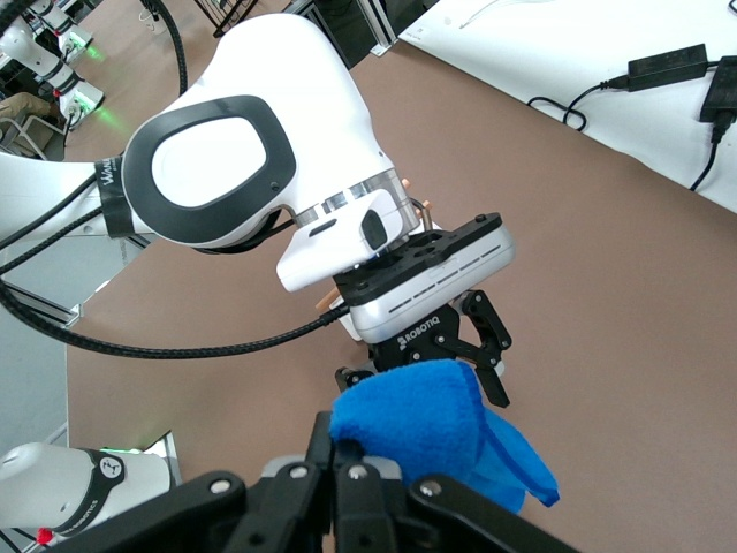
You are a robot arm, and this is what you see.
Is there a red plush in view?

nope

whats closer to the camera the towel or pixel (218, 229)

towel

